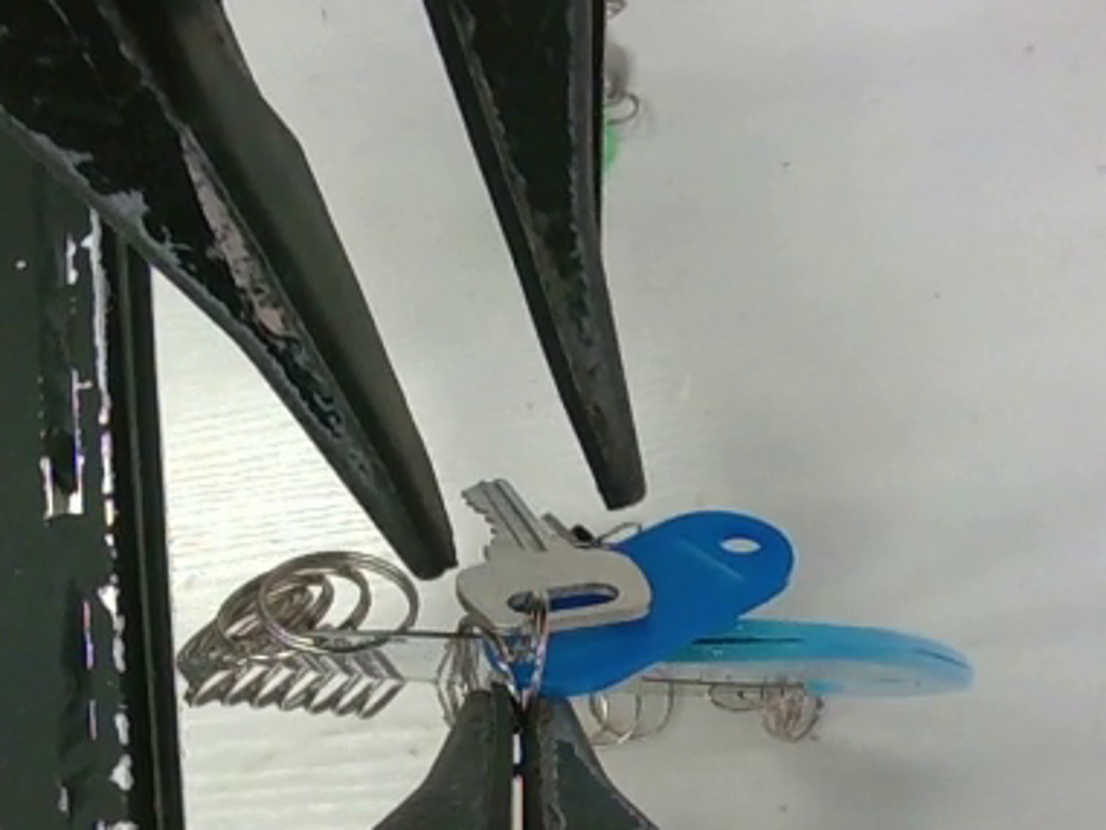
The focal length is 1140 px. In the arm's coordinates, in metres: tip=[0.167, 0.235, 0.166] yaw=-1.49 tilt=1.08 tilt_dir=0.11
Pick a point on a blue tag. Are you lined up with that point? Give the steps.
Blue tag: pixel (715, 567)
Where the gripper would land if lowered straight down: (553, 758)
Gap right in the image ≈ 0.025 m
Gap up in the image ≈ 0.018 m
Image right, in the arm's axes = (cos(yaw), sin(yaw)) = (cos(-1.49), sin(-1.49)) = (0.081, -0.997)
Image up, in the arm's axes = (-sin(yaw), cos(yaw)) = (0.997, 0.081)
Move = gap right * image right + gap up * image up = 0.025 * (0.081, -0.997) + 0.018 * (0.997, 0.081) = (0.020, -0.023) m
New position = tip + move = (0.167, 0.235) + (0.020, -0.023) = (0.187, 0.212) m
Length of the move = sqrt(0.020^2 + (-0.023)^2) = 0.030 m
Lined up (within 0.02 m)? 0.030 >= 0.02, so no
